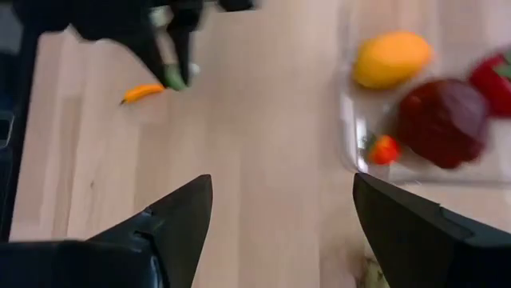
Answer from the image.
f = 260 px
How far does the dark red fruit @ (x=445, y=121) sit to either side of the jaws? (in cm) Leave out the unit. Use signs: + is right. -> 15.2
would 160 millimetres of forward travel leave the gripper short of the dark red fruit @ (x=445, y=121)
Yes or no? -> No.
